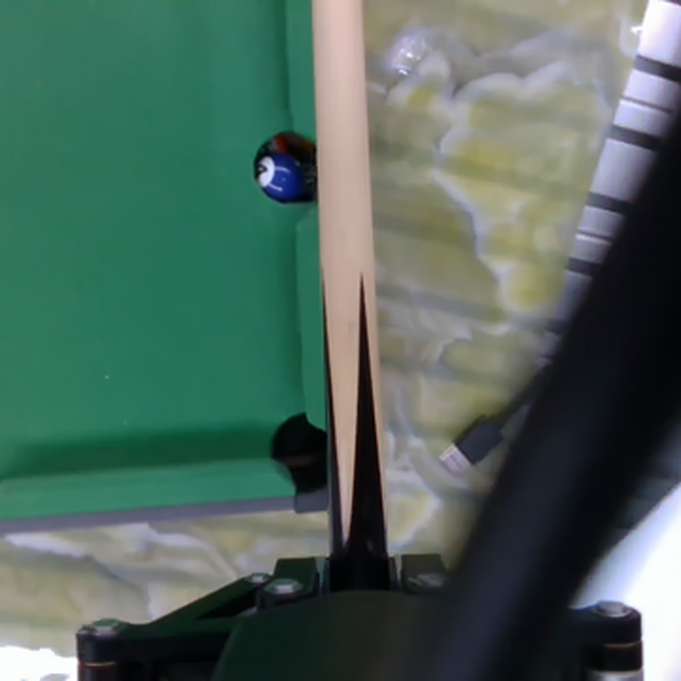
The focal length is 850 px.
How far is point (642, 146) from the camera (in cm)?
50.9
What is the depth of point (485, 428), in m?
0.529
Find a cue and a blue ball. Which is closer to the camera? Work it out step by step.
Cue: pixel (347, 214), depth ≈ 16.7 cm
Blue ball: pixel (279, 171), depth ≈ 42.2 cm
Depths: 16.7 < 42.2
Closer to the camera: cue
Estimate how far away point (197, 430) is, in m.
0.448
